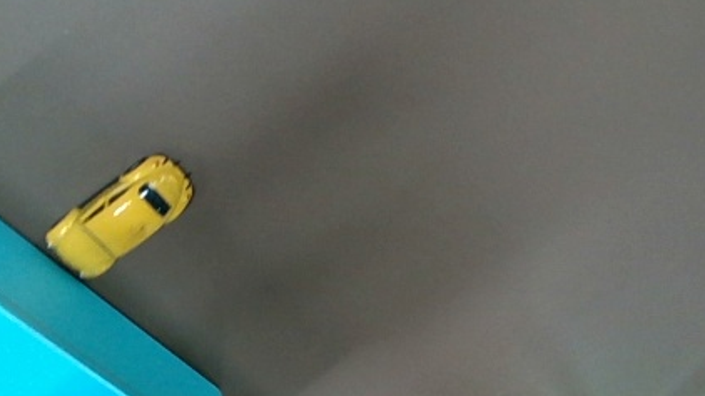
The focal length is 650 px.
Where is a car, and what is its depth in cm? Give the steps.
Position in the image: (119, 216)
Opposite edges: (62, 261), (183, 169)
Size in the image = sqrt((183 - 62)^2 + (261 - 169)^2) = 152 px
Actual size: about 10.8 cm
Distance = focal length * actual size / size in the image = 650 * 10.8 / 152 = 46.2 cm
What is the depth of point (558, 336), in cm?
62.4
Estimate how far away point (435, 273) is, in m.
0.56
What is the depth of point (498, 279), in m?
0.58
